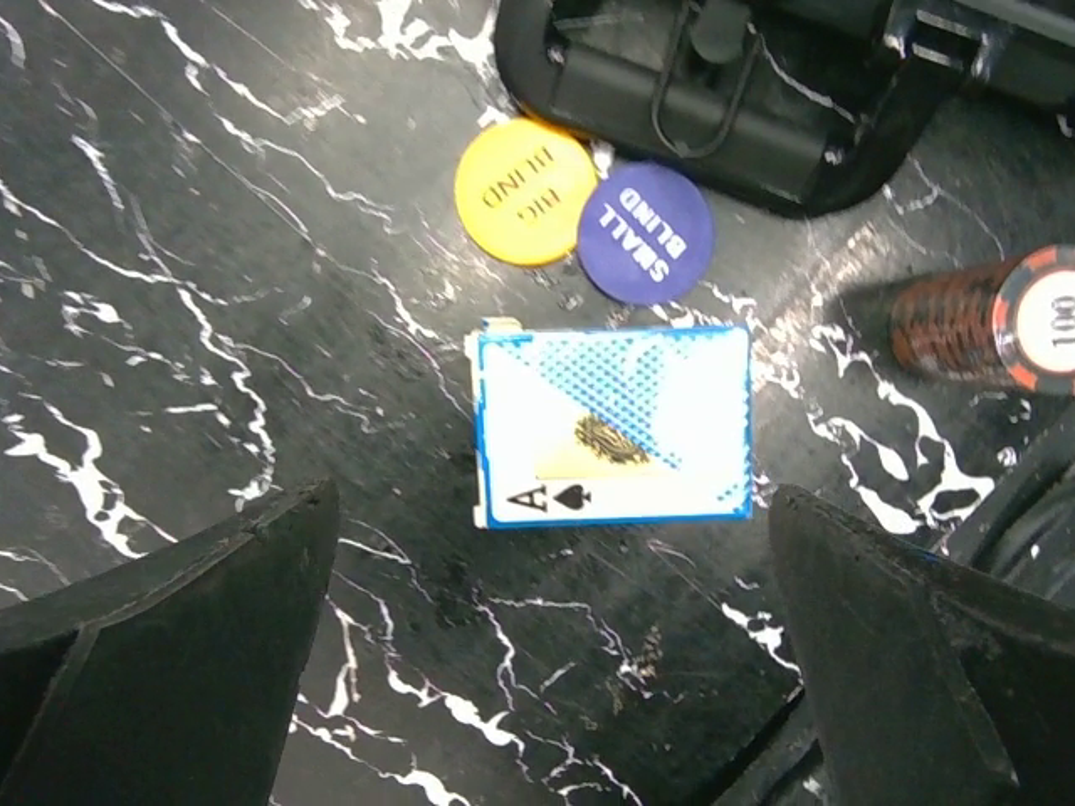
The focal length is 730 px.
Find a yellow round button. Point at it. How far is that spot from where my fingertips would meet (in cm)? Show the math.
Where the fingertips would meet: at (549, 496), depth ≈ 14.9 cm
Yellow round button: at (528, 177), depth ≈ 24.8 cm
Ahead = object depth - fingertip depth = 24.8 - 14.9 = 9.9 cm
Right of the fingertips ≈ -0.9 cm
Down from the fingertips ≈ -9.7 cm
Straight-line distance = √(ahead² + right² + down²) = √(9.9² + (-0.9)² + (-9.7)²) = 13.9 cm
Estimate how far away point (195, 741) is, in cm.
9.3
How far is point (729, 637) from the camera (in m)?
0.271
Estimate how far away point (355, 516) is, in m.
0.265
